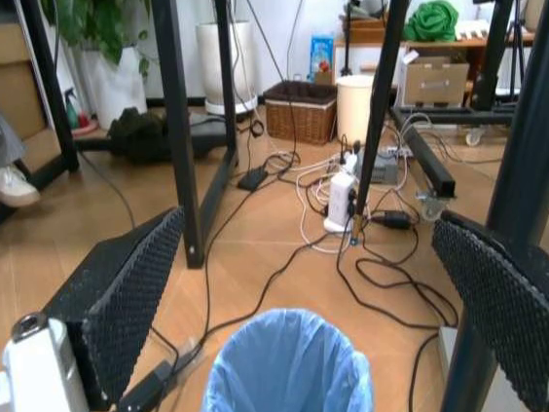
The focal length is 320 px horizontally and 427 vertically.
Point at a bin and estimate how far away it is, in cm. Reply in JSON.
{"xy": [288, 371], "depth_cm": 56.3}
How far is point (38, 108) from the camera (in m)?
2.219
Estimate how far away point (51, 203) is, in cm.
144.1
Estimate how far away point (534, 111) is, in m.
0.269
